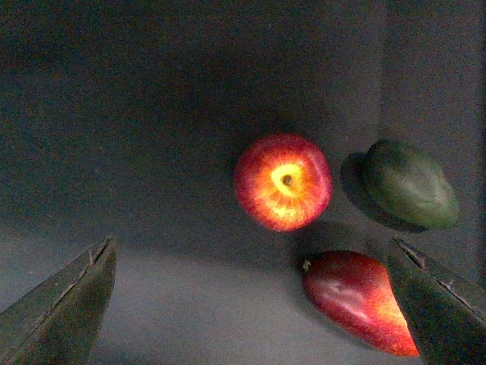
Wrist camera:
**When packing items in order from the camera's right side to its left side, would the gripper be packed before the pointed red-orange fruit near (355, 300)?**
No

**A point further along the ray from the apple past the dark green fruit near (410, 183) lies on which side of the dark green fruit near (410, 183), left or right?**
Right

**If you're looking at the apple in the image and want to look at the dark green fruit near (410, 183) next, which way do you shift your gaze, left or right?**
Right

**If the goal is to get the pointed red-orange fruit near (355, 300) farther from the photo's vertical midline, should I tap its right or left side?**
Left

